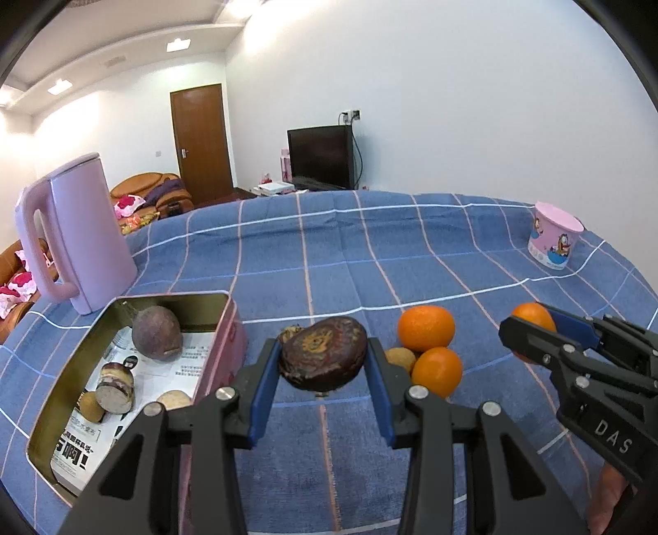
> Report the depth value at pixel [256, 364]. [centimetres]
9.5cm
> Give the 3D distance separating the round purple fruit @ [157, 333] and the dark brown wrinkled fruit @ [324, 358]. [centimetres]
15.4cm
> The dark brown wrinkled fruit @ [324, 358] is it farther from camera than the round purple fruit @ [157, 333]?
no
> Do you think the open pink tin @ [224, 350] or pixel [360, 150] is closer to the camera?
the open pink tin @ [224, 350]
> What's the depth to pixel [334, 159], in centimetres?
155.5cm
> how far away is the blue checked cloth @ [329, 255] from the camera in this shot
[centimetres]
32.7cm
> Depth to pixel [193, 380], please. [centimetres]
17.3cm
